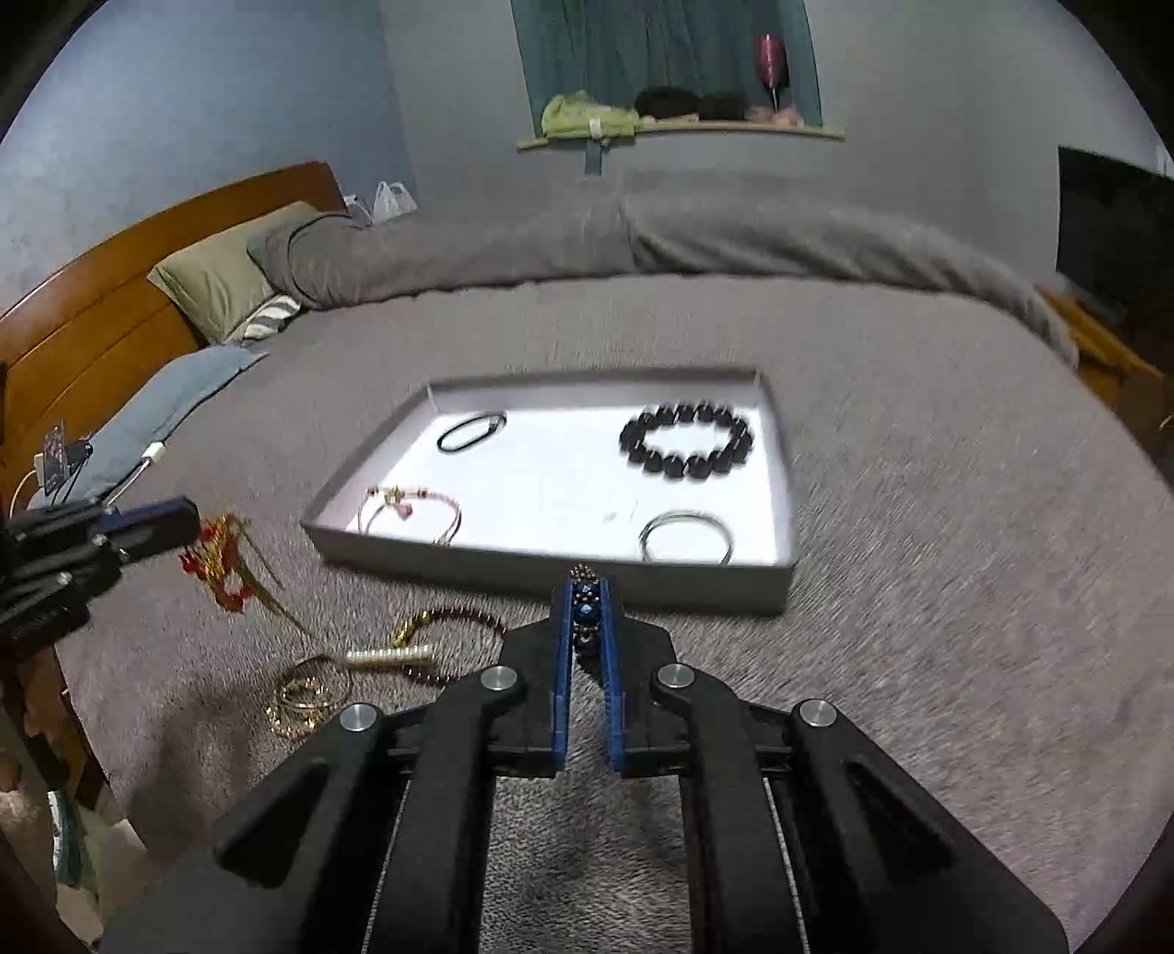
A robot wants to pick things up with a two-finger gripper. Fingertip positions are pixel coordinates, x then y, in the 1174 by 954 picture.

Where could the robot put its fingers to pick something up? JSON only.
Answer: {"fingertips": [[388, 682], [401, 636]]}

